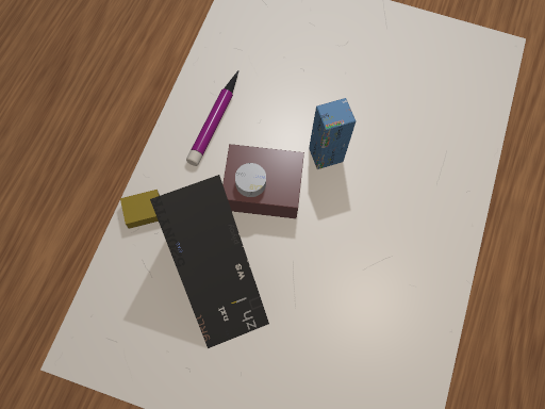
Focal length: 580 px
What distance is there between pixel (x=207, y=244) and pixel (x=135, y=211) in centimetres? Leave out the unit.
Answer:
10.5
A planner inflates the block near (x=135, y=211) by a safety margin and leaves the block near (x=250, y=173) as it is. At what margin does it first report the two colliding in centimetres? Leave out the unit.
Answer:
5.9
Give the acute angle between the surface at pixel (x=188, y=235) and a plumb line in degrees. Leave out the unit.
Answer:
50
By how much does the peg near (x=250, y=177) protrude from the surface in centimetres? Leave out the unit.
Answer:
1.4
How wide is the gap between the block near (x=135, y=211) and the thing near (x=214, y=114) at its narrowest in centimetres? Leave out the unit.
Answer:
4.5
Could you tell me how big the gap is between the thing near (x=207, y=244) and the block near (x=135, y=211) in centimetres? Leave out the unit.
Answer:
1.8
